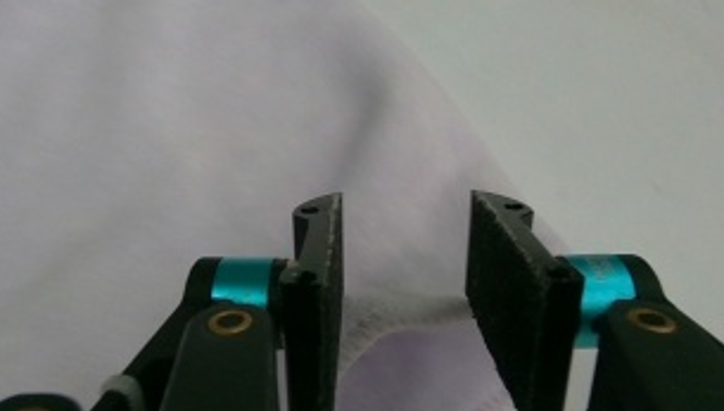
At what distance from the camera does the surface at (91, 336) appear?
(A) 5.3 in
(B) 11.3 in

(A) 5.3 in

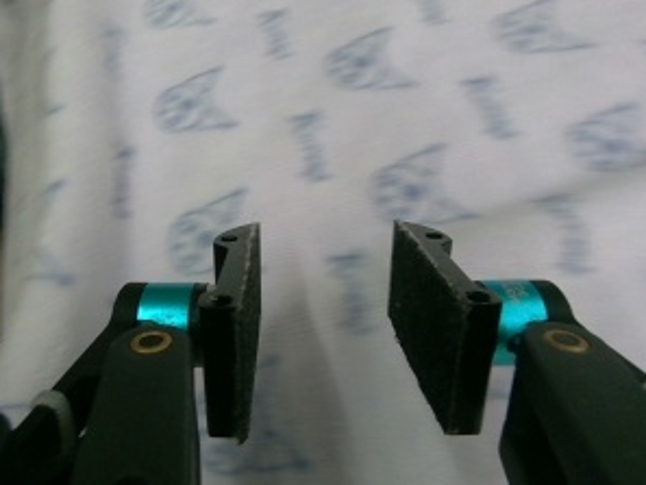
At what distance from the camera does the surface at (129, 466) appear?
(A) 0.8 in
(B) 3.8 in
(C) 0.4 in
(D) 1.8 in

(D) 1.8 in

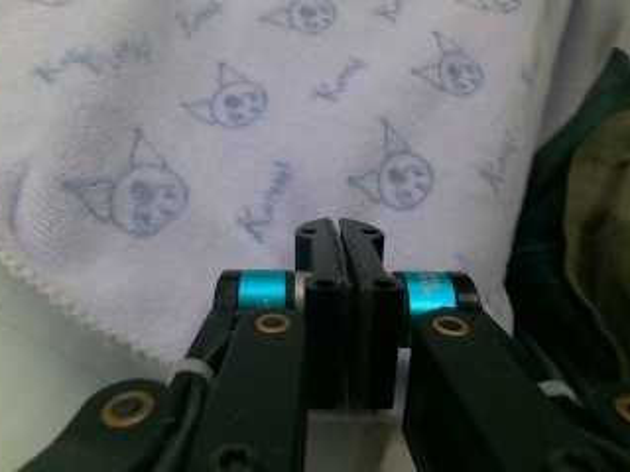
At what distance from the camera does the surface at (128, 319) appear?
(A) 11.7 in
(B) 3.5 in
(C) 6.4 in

(B) 3.5 in

